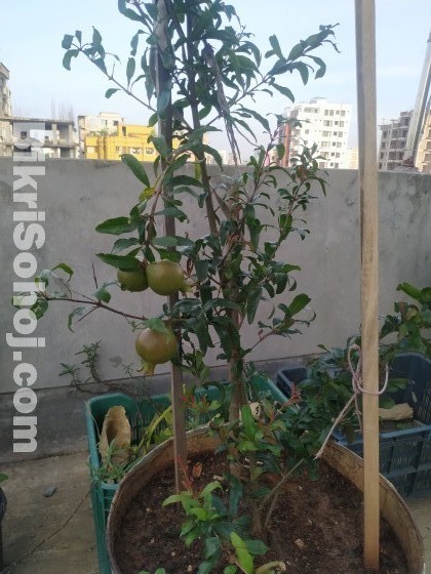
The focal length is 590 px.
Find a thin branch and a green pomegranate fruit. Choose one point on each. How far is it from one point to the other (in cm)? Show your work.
Thin branch: pixel (96, 305), depth ≈ 114.3 cm
Green pomegranate fruit: pixel (155, 349), depth ≈ 108.9 cm
Offset across the image ≈ 14.3 cm
Depth offset = 114.3 − 108.9 = 5.4 cm
Straight-line distance = √(offset across the image² + depth offset²) = √(14.3² + 5.4²) = 15.3 cm
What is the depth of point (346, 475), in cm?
143.1
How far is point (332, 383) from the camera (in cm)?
125.5
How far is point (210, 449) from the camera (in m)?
1.52
